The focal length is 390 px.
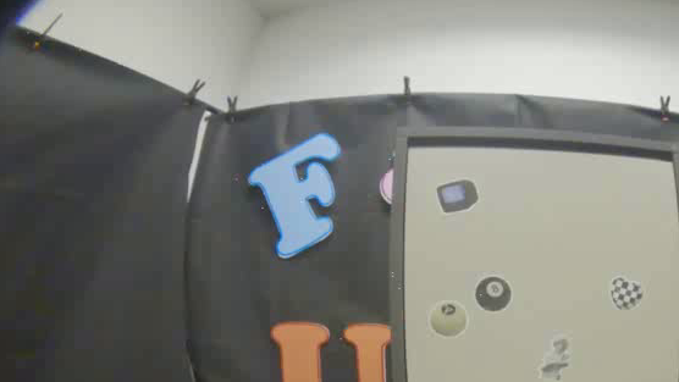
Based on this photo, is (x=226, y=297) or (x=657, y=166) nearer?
(x=657, y=166)

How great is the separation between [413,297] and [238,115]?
0.983 metres

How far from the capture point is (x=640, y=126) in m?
0.950

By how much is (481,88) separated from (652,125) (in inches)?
22.22

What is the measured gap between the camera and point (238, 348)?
91.3cm

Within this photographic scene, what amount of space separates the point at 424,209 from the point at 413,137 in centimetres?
11.5

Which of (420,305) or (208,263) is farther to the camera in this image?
(208,263)

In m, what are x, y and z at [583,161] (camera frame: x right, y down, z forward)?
(0.301, -0.057, 0.435)

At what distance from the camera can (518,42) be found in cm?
122.2

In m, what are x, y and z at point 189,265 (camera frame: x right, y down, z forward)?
(-0.430, 0.195, 1.022)

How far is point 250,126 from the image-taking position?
1184 millimetres

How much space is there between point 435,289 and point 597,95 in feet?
3.467

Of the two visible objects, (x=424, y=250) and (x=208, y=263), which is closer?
(x=424, y=250)

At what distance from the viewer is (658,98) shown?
3.258 ft

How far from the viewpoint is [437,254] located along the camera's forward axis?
1.465ft

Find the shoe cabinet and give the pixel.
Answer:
[546, 366]

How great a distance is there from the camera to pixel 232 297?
0.970 meters

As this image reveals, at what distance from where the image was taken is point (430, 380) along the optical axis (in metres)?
0.395
